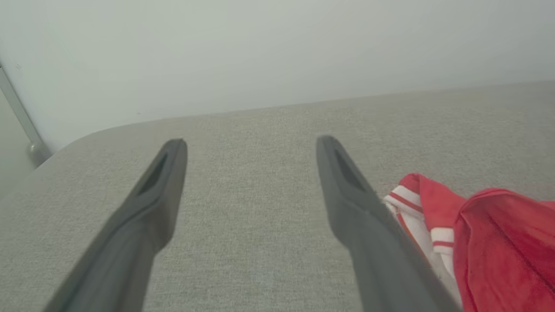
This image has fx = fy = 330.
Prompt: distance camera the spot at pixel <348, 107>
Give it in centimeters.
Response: Somewhere near 46.3 cm.

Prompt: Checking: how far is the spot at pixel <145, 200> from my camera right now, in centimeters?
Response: Somewhere near 8.1 cm.

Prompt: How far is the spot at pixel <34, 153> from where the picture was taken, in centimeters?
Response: Depth: 78.9 cm.

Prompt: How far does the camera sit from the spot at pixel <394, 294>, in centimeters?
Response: It's 6.4 cm away.

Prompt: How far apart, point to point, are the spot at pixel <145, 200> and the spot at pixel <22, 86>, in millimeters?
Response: Around 878 mm, point to point.

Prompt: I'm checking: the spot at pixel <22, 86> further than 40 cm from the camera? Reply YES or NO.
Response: YES

